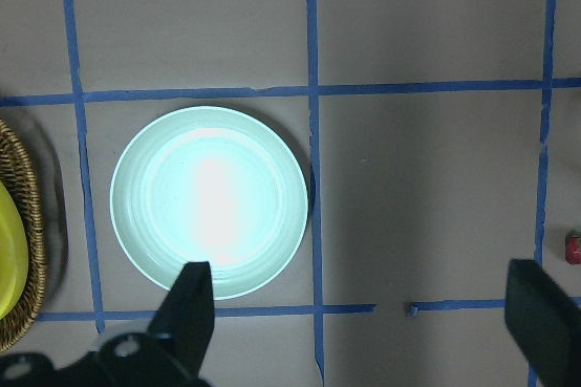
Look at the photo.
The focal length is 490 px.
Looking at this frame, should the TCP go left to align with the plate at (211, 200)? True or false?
True
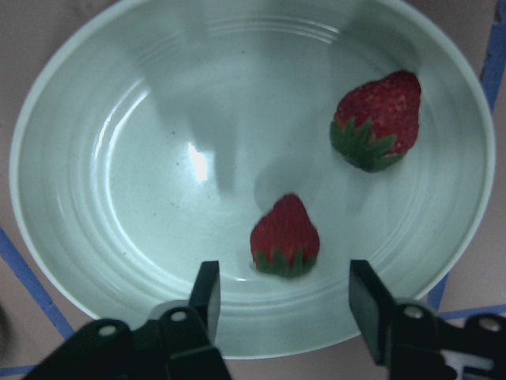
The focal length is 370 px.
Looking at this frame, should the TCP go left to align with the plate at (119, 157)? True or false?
True
